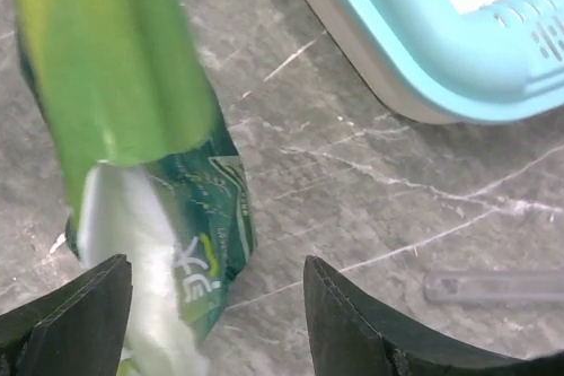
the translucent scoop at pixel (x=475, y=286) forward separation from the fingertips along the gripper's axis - 0.11 m
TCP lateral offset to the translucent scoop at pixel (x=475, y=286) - 0.21 m to the right
